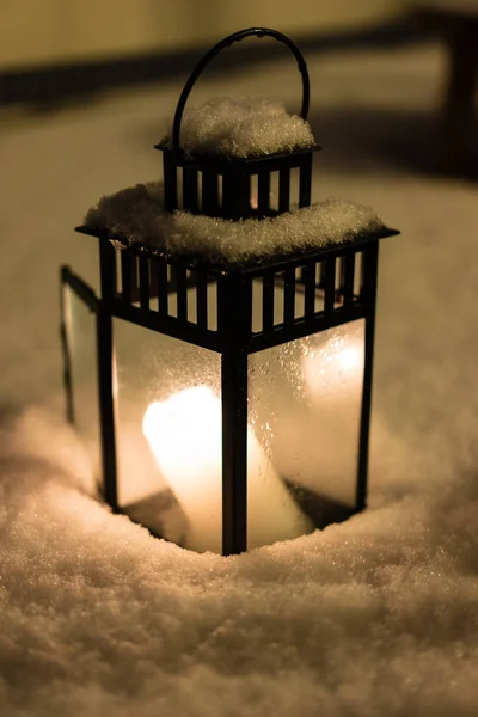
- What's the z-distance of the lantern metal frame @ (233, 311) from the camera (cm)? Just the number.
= 81.8
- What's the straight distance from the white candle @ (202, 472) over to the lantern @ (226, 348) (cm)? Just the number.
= 10.4
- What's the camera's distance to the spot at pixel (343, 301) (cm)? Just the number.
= 89.7
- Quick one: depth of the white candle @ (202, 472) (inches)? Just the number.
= 34.8
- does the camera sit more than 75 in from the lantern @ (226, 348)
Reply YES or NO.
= NO
